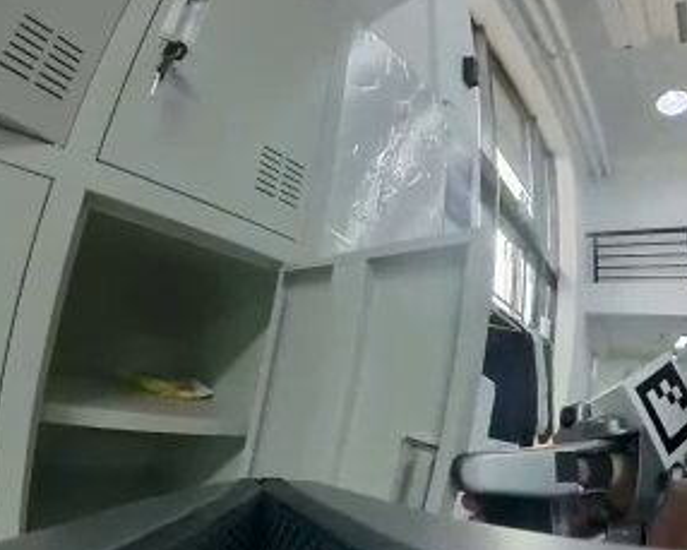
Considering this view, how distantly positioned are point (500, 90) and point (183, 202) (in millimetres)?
4641

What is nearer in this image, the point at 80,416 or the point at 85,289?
the point at 80,416

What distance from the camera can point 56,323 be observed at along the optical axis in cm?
25.4

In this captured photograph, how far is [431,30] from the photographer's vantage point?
6.312 feet

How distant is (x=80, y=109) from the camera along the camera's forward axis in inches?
10.48

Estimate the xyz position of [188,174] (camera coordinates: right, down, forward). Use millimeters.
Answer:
(-158, -109, 350)

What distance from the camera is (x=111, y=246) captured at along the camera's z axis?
0.571 meters

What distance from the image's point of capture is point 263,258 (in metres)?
0.427

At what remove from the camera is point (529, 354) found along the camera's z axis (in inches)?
82.94

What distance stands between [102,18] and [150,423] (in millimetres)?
448

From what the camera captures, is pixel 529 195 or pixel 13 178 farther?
pixel 529 195

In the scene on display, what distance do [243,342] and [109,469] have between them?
0.421m

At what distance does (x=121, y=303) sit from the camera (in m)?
0.578

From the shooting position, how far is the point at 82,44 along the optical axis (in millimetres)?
260

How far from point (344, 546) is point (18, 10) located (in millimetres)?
423

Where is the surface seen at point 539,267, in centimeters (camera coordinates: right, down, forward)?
(235.8, -10.4, 432.1)

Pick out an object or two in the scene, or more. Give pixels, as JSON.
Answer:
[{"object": "door", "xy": [411, 366]}]

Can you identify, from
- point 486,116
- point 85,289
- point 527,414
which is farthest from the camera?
point 486,116
